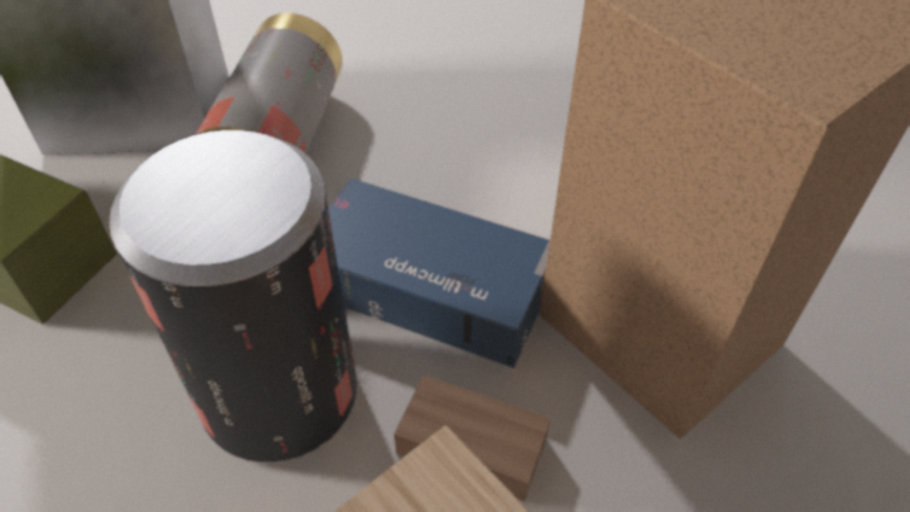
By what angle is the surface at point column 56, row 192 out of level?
Approx. 0°.
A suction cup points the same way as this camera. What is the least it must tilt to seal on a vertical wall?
Approx. 49°.
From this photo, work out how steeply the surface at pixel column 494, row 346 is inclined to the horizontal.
Approx. 90°.
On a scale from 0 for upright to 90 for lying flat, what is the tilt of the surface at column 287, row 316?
Approx. 0°.
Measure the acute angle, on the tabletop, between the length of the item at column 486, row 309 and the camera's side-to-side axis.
Approx. 23°.
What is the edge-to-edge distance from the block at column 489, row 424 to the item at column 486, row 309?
Approx. 27 mm.
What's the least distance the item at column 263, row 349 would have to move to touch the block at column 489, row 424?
Approx. 24 mm.
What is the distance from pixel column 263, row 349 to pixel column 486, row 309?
Approx. 107 mm.
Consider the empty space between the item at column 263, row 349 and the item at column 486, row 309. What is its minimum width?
Approx. 19 mm.
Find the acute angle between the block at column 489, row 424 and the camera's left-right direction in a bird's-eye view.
Approx. 22°.
